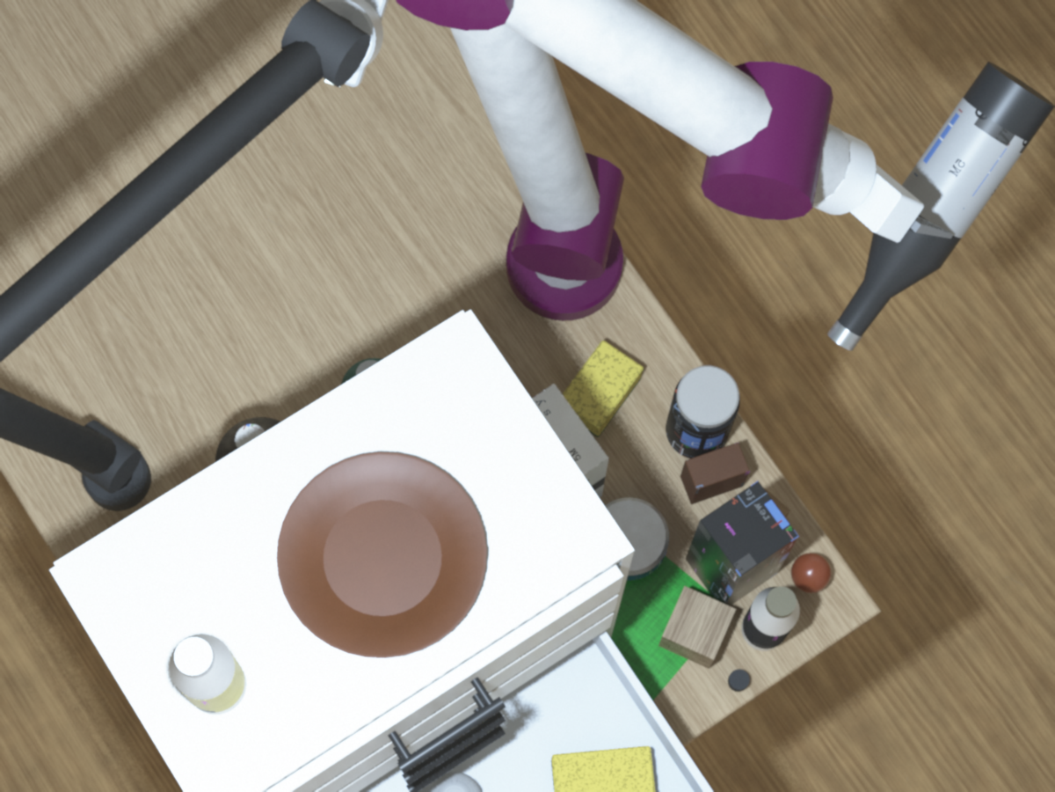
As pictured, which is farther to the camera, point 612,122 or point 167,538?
point 612,122

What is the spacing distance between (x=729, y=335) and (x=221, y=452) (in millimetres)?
1404

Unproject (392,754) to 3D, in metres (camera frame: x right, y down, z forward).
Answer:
(-0.125, 0.331, 2.048)

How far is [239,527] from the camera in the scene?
1927mm

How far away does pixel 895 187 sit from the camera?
200.0cm

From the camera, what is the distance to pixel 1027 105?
2055mm

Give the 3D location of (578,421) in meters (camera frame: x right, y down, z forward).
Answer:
(0.053, 0.026, 2.264)

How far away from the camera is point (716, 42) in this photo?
3.56 m

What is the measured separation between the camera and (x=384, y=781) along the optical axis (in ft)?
7.29

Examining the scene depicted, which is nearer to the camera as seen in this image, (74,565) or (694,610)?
(74,565)

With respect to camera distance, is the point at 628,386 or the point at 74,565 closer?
the point at 74,565

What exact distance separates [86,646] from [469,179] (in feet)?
3.75

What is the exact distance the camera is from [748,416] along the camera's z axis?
11.116ft

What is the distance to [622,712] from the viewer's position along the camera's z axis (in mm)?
2243

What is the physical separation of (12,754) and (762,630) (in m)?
1.41

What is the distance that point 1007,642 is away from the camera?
329.5 cm

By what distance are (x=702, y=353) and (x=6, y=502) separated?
1082mm
